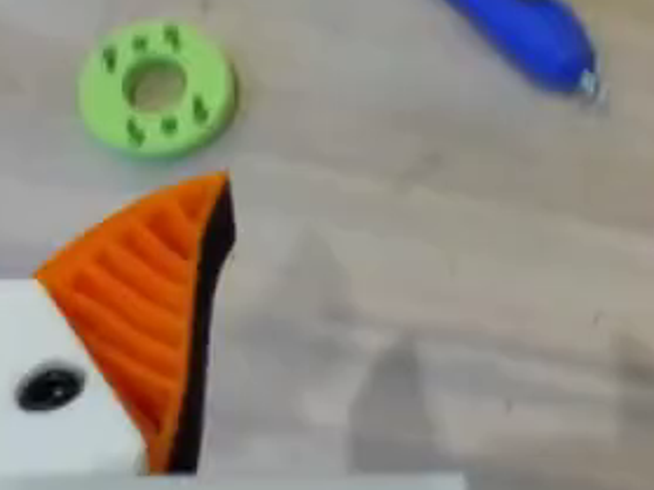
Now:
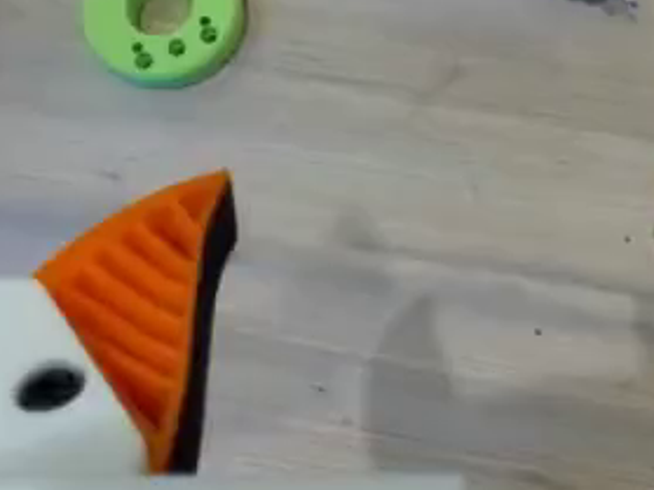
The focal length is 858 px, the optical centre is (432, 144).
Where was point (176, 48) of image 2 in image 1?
[168, 126]
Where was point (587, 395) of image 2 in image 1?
[555, 477]
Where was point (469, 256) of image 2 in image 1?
[444, 337]
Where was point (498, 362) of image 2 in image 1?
[469, 442]
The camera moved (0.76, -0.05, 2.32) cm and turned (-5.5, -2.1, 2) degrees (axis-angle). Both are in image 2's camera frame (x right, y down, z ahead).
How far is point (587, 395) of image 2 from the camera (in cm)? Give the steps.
Match in image 1: (555, 477)
Lens distortion: small
Corrected for the turn = (555, 477) rotated by (5.5, 2.1, -2) degrees = (593, 382)
Shift in y = 382 − 395 = -13 px
Pixels from centre = 382 − 144 = 238 px
Depth = (focal length × move down − pixels from centre × move ahead) / shift = (858 × (-0.05) − 238 × 2.32) / (-13) = (-42.9 − 552.16) / (-13) = -595.06 / (-13) = 45.8 cm
